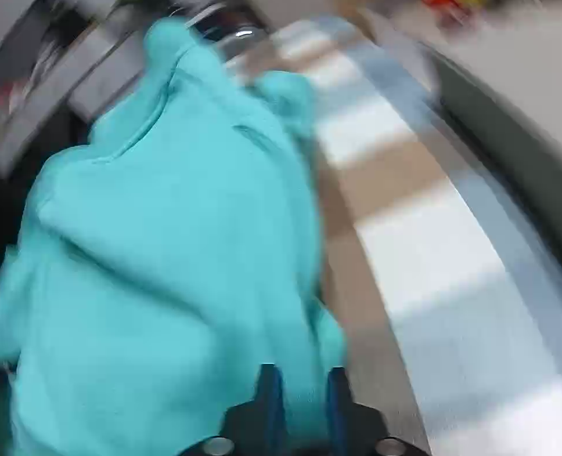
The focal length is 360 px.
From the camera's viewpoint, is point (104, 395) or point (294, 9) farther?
point (294, 9)

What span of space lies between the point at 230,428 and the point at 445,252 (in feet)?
0.513

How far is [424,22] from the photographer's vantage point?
1.174m

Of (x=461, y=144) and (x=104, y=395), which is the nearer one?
(x=104, y=395)

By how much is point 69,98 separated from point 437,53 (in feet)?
5.325

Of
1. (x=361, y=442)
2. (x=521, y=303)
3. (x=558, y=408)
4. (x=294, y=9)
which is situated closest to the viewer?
(x=361, y=442)

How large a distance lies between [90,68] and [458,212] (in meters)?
1.598

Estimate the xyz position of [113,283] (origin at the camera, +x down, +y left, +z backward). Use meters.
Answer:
(0.025, 0.085, -0.165)

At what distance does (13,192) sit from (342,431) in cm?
210.9

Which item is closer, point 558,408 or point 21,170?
point 558,408

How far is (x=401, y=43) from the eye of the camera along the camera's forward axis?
113.8 centimetres

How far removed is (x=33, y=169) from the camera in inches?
64.39

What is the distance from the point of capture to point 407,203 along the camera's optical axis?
22.1cm

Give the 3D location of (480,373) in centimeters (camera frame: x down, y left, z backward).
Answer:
(6.6, -9.5, -14.0)

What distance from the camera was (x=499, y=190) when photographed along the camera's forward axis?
193 mm

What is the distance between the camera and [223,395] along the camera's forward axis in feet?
0.461

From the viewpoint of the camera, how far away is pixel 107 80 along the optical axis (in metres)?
1.341

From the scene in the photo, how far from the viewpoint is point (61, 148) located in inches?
64.74

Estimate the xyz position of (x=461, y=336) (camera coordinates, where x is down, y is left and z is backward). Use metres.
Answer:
(0.052, -0.090, -0.156)

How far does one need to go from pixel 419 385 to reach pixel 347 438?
0.094 m

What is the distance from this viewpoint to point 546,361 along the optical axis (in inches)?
4.96

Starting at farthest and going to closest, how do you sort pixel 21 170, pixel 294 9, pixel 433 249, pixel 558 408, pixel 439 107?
pixel 21 170 → pixel 294 9 → pixel 439 107 → pixel 433 249 → pixel 558 408

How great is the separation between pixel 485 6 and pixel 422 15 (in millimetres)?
298
